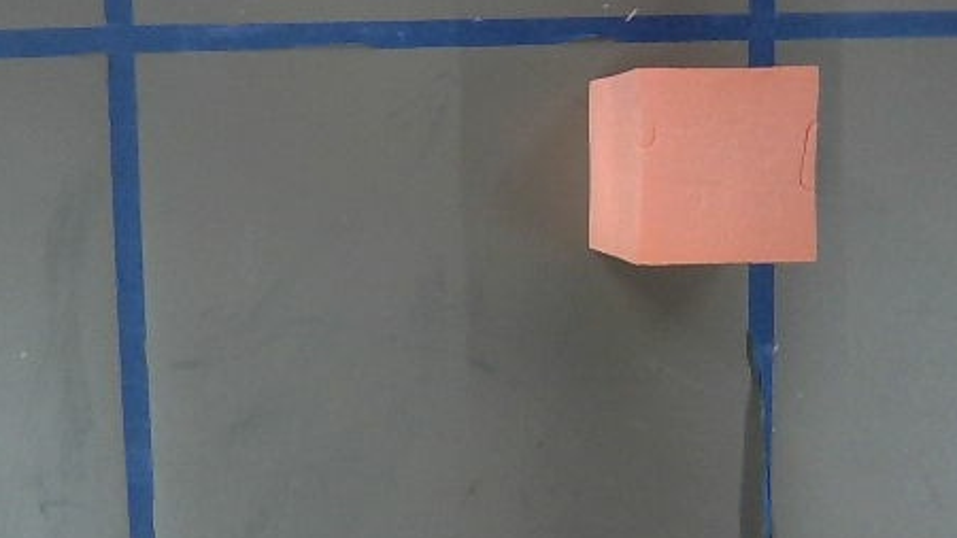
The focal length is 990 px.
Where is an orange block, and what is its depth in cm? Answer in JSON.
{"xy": [702, 149], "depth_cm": 30.7}
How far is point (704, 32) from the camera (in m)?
0.362
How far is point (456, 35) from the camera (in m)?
0.357
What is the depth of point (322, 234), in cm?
36.1
